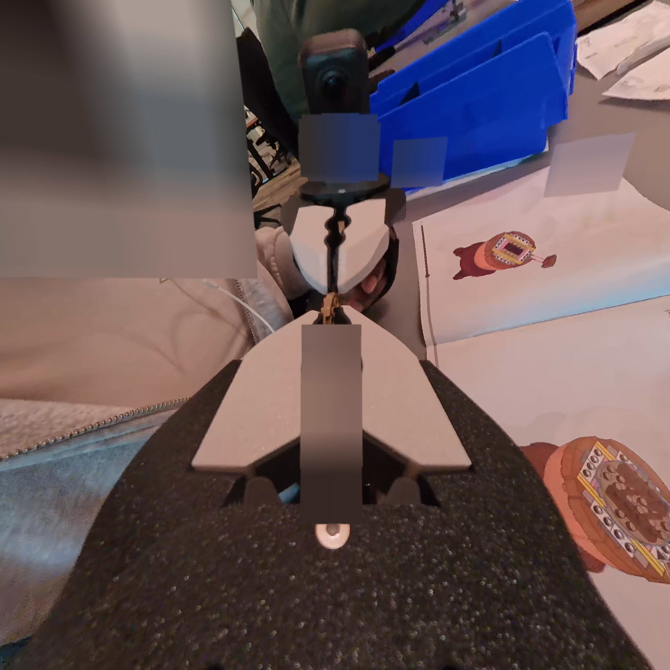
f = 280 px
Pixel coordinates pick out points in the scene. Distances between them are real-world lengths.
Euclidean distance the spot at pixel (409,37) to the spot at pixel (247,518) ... 145.4 centimetres
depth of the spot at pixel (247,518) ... 5.1 centimetres
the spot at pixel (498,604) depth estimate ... 4.1 centimetres
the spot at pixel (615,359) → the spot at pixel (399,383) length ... 17.0 centimetres
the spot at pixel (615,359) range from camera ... 16.8 centimetres
